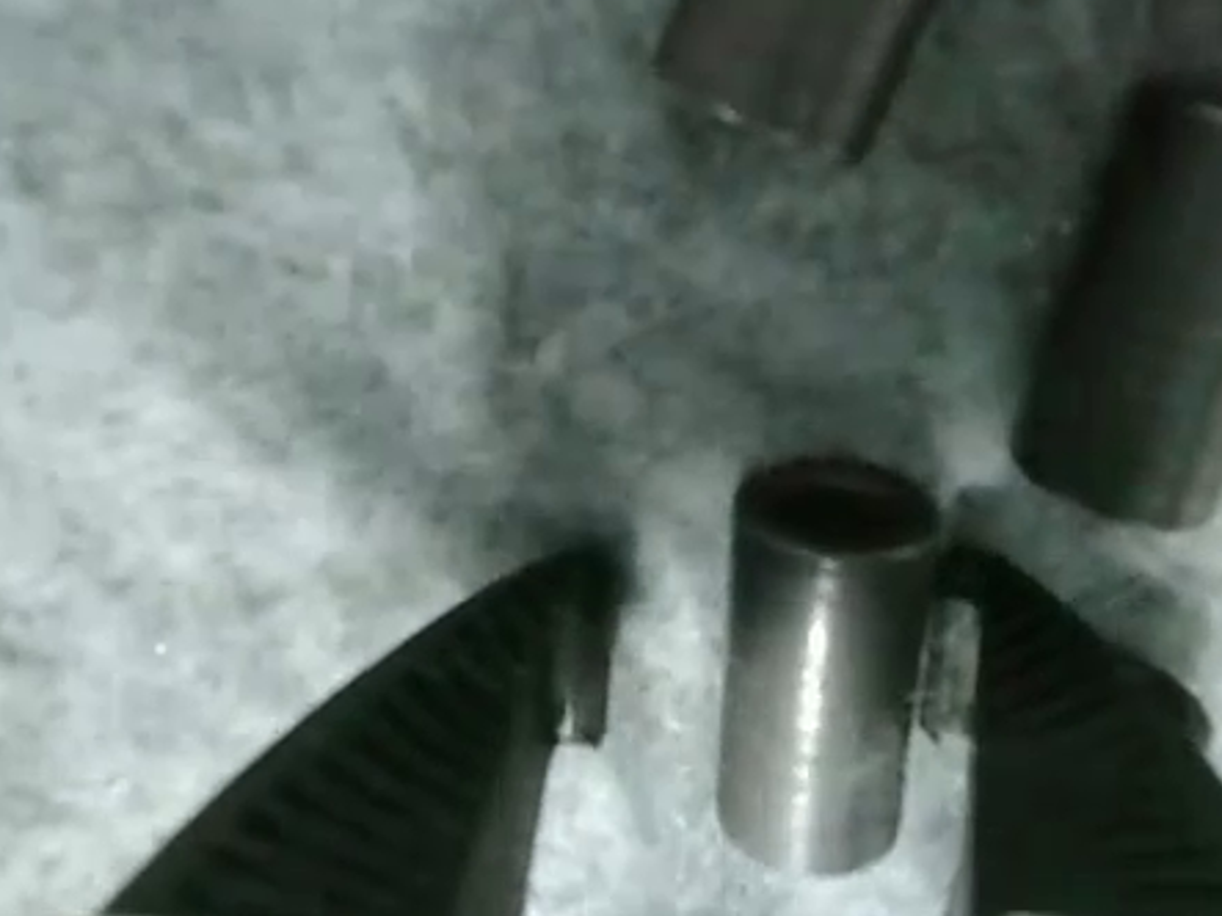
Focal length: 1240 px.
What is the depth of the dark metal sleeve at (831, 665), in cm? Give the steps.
Real span ≈ 1.8 cm
Endpoints: (727, 659), (917, 671)
Span in pixels = √((917 − 727)² + (671 − 659)²) = 190 px
Distance from the camera = focal length × real span ÷ span in pixels = 1240 × 1.8 ÷ 190 = 11.7 cm
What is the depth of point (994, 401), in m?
0.123
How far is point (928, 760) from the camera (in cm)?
14.0
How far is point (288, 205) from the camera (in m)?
0.114
